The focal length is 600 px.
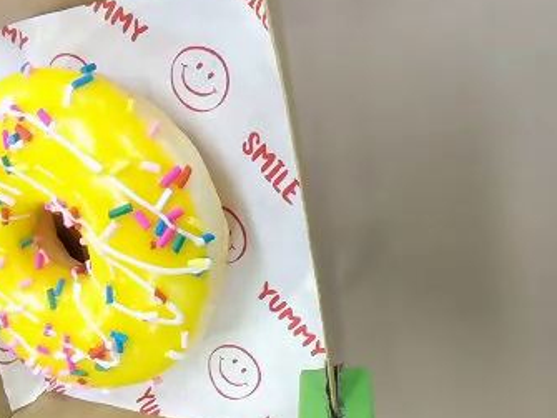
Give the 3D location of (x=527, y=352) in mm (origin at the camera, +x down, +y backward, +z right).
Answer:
(101, -390, 175)

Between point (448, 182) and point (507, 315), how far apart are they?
0.102 meters

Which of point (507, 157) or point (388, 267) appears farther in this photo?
point (388, 267)

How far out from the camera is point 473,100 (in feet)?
1.266

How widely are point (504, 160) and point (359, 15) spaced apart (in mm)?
143

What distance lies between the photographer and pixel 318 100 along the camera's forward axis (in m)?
0.428

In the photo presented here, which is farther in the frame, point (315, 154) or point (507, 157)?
point (315, 154)

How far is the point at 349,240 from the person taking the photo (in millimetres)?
431

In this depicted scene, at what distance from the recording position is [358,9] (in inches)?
16.08

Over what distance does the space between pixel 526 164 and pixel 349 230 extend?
13.3cm

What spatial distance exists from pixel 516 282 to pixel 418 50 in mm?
173

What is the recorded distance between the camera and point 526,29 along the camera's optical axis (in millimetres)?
366

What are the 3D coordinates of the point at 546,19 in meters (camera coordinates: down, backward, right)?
(-0.128, -0.359, 0.176)

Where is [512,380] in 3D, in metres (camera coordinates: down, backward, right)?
(0.123, -0.396, 0.167)

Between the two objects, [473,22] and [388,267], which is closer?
[473,22]

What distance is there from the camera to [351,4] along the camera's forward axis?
0.410m

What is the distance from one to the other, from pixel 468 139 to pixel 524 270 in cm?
9.8

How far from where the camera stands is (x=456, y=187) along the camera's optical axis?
15.66 inches

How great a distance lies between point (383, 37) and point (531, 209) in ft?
0.512

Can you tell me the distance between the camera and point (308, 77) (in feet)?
1.408

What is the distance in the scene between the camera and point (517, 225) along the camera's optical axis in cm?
38.4
